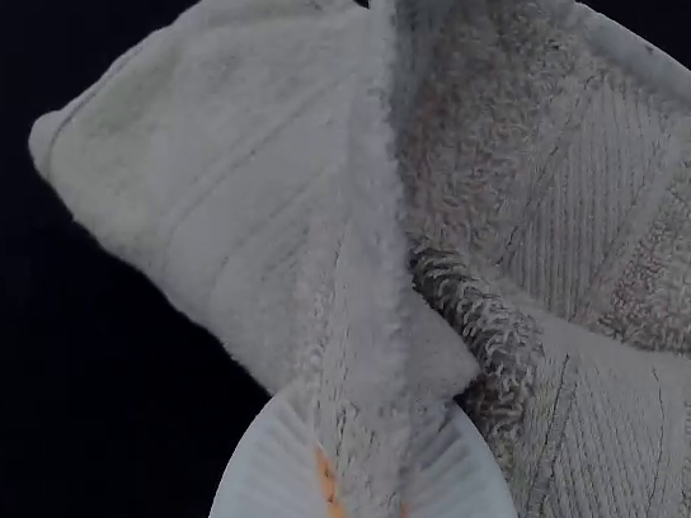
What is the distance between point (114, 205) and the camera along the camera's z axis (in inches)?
7.47

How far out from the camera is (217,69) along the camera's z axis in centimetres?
19.5

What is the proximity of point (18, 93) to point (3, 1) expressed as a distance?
5.6cm

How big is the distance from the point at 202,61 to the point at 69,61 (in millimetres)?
97

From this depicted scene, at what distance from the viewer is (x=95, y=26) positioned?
261 mm

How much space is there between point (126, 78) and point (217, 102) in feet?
0.104

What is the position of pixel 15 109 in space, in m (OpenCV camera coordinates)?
(-0.136, -0.062, 0.251)

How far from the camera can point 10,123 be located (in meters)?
0.249

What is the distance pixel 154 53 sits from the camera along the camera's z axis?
197 millimetres

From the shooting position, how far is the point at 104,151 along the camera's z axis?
0.195 m

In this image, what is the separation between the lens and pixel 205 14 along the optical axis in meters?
0.203

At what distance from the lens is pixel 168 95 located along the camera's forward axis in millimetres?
197

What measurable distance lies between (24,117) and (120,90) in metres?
0.083

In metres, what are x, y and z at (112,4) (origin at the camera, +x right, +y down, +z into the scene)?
(-0.100, -0.109, 0.264)

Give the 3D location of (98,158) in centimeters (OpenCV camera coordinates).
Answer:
(-7.3, -3.0, 19.4)

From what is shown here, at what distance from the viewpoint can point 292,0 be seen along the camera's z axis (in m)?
0.206
